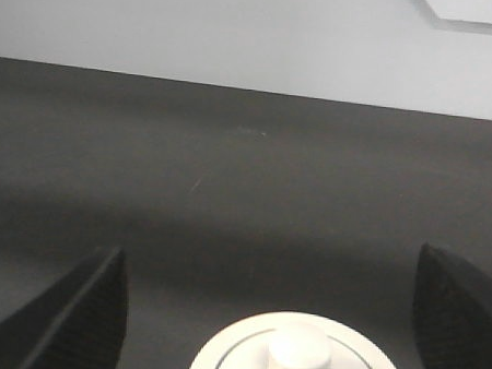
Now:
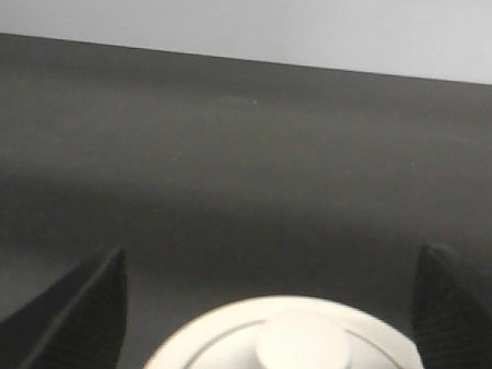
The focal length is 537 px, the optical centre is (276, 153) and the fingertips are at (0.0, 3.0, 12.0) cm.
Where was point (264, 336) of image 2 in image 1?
[274, 339]
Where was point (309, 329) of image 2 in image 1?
[305, 335]
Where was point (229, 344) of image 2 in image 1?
[248, 346]
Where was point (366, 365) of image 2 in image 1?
[344, 362]
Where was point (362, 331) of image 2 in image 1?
[343, 339]
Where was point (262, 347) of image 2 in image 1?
[272, 346]
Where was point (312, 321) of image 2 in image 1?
[307, 330]
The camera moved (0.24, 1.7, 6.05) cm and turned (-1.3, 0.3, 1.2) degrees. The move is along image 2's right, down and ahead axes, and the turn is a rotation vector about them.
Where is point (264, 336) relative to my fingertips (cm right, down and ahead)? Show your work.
Match in image 1: (274, 339)
Lens distortion: small
Corrected for the turn = (274, 339) rotated by (1.3, -0.3, -1.2) degrees = (275, 325)
Disparity in x = 275 − 264 = 11 px
Pixels from centre = 275 − 276 = -1 px
Depth = (focal length × move right − pixels from centre × move ahead) / disparity = (537 × 0.24 − (-1) × 6.05) / 11 = (128.88 − (-6.05)) / 11 = 134.93 / 11 = 12.3 cm
Right of the camera = (x − centre x) × depth / focal length = (264 − 276) × 12.3 / 537 = -0.3 cm
Down from the camera = (y − centre y) × depth / focal length = (336 − 153) × 12.3 / 537 = 4.2 cm
Offset = (right, down, depth) − fingertips = (-0.3, 4.2, 12.3) − (0.0, 3.0, 12.0) = (-0.3, 1.2, 0.3) cm
Between the fingers? maybe
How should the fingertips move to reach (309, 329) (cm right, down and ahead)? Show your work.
Match in image 1: (305, 335)
Lens distortion: small
Corrected for the turn = (305, 335) rotated by (1.3, -0.3, -1.2) degrees = (306, 321)
Disparity in y = 321 − 329 = -8 px, too small to triangulate
Depth ≈ 12.4 cm
Right of the camera = (x − centre x) × depth / focal length = (309 − 276) × 12.4 / 537 = 0.8 cm
Down from the camera = (y − centre y) × depth / focal length = (329 − 153) × 12.4 / 537 = 4.1 cm
Offset = (right, down, depth) − fingertips = (0.8, 4.1, 12.4) − (0.0, 3.0, 12.0) = (0.8, 1.1, 0.4) cm
Between the fingers? maybe
